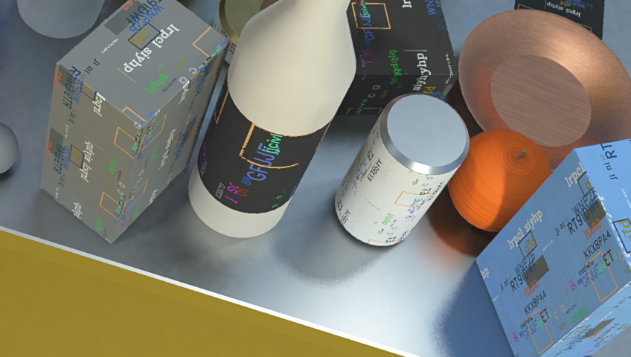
**Question:** Of the two, the plate at <545, 82> and the box at <129, 111>, which is closest to the camera?
**Answer:** The box

**Question:** Of the two, the surface at <86, 341> and the can at <401, 168>, which is closest to the camera?
**Answer:** The can at <401, 168>

**Question:** Of the two, the surface at <433, 3> and the surface at <271, 30>, which is closest to the camera?
**Answer:** The surface at <271, 30>

**Question:** Of the two, the surface at <579, 238> and the surface at <213, 100>, which is closest to the camera?
**Answer:** The surface at <579, 238>

**Question:** what depth is the surface at <266, 234> at
**Answer:** Around 886 mm

